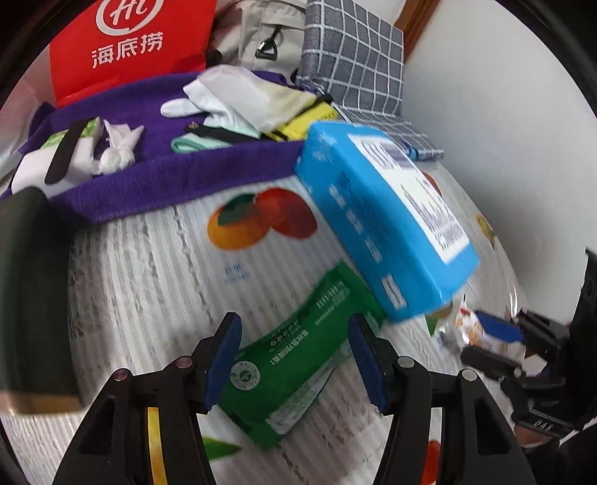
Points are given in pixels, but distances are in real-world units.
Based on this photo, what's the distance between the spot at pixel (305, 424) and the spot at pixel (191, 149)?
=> 8.7 inches
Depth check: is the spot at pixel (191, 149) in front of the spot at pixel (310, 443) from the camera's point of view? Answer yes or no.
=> No
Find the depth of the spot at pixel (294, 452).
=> 3.7 inches
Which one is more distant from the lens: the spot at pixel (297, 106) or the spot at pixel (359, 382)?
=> The spot at pixel (297, 106)
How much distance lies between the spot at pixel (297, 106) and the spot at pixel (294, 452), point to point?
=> 10.5 inches
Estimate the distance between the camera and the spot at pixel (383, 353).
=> 3.3 inches
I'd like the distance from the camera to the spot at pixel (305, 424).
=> 4.2 inches
